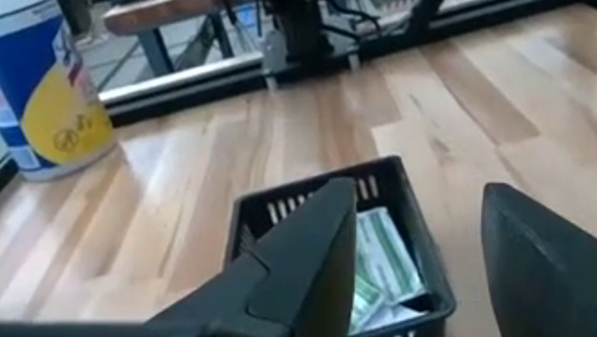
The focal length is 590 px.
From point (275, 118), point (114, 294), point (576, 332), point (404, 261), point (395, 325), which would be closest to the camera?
point (576, 332)

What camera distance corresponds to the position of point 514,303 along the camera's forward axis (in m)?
0.086

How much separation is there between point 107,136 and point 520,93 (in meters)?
0.461

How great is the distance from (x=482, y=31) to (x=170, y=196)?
16.60 inches

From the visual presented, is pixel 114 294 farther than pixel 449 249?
Yes

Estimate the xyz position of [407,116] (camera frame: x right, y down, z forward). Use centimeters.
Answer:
(10.6, -5.0, 55.5)

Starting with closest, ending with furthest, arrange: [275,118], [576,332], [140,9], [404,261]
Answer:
[576,332] < [404,261] < [275,118] < [140,9]

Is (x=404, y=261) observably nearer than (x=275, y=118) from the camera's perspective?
Yes

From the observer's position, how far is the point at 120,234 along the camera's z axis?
52.3 centimetres

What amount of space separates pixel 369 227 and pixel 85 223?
0.987 ft

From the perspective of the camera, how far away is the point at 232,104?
2.415 feet

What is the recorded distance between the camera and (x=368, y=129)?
0.557 m

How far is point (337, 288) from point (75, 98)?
0.632 metres

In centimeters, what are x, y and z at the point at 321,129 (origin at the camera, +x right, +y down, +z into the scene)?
(2.4, -4.0, 59.0)

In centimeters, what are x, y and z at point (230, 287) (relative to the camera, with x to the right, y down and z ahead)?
(-0.7, 1.3, 7.0)

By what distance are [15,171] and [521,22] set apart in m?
0.629

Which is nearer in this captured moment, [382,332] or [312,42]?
[382,332]

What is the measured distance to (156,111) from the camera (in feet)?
2.561

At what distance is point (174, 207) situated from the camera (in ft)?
1.763

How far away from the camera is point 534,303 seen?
0.078 m

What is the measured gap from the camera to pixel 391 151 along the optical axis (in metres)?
0.506

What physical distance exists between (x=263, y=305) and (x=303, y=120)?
563mm

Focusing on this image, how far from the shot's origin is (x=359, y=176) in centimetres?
38.8
